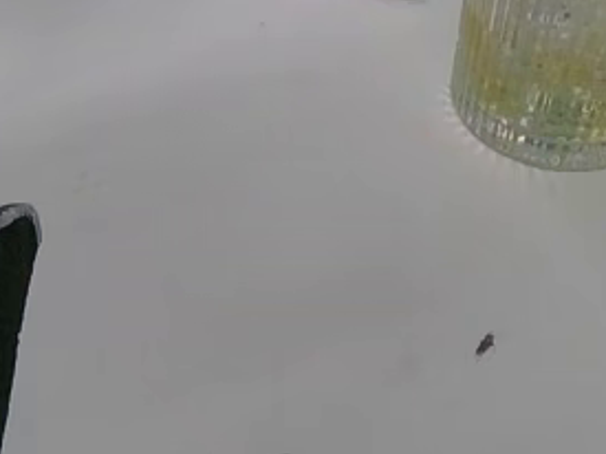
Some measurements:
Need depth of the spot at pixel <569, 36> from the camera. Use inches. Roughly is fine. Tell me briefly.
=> Around 9 in.
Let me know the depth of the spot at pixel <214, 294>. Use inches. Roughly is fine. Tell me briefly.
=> 10 in.
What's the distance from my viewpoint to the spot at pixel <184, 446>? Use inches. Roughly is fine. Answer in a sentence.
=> It's 9 in away.
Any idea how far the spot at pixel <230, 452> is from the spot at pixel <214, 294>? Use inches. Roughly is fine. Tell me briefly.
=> ~2 in
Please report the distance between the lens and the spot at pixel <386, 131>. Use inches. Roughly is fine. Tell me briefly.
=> 11 in, roughly.
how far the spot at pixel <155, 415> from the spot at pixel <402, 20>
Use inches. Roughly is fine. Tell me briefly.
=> ~7 in
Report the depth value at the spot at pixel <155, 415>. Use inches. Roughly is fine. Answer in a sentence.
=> It's about 9 in away.
